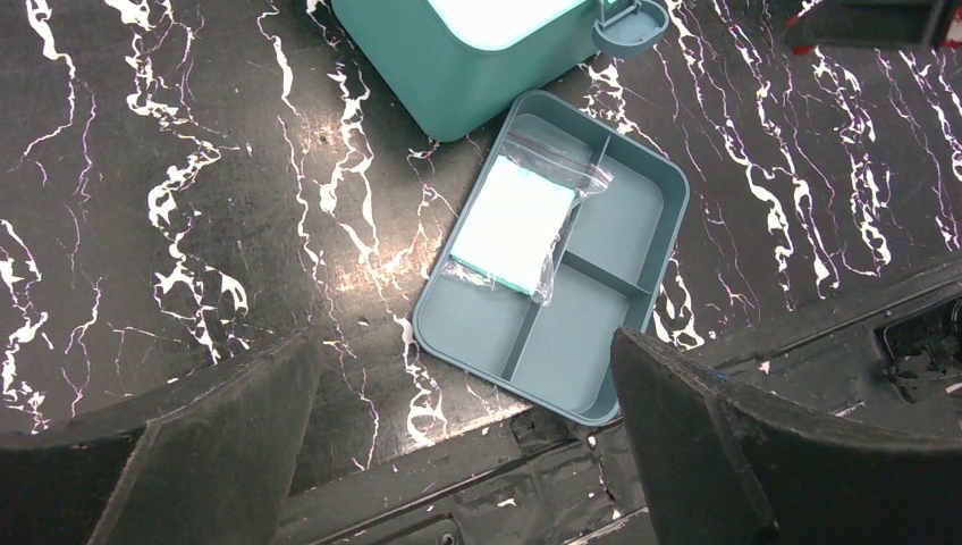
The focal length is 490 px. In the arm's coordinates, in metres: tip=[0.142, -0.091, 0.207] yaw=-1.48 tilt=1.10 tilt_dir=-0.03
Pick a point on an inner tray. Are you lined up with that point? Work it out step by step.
Inner tray: at (525, 345)
Going straight down, the gripper lands at: (399, 361)
Gap right in the picture ≈ 0.091 m
Gap up in the picture ≈ 0.012 m
Picture right, in the arm's axes = (cos(yaw), sin(yaw)) = (cos(-1.48), sin(-1.48)) = (0.091, -0.996)
Picture up, in the arm's axes = (-sin(yaw), cos(yaw)) = (0.996, 0.091)
Move = gap right × picture right + gap up × picture up = 0.091 × (0.091, -0.996) + 0.012 × (0.996, 0.091) = (0.020, -0.090) m
Target = tip + move = (0.142, -0.091) + (0.020, -0.090) = (0.162, -0.181) m
Length of the move = √(0.020² + (-0.090)²) = 0.092 m
Lined up (within 0.02 m)? 0.092 ≥ 0.02, so no
